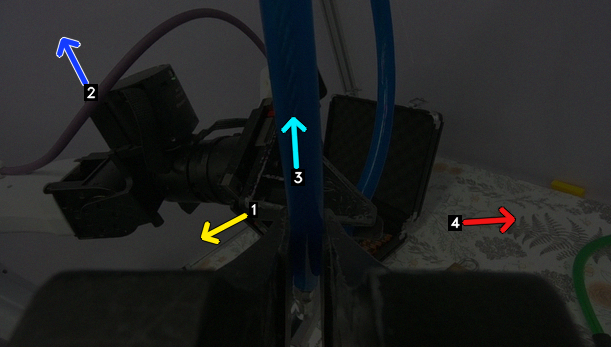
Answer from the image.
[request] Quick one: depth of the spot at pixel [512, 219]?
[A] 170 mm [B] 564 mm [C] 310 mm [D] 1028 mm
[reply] [B]
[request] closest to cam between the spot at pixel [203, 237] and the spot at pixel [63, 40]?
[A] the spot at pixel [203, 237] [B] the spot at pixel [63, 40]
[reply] [B]
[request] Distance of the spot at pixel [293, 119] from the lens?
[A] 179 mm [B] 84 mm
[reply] [B]
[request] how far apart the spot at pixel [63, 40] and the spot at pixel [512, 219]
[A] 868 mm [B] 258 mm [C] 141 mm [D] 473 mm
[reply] [A]
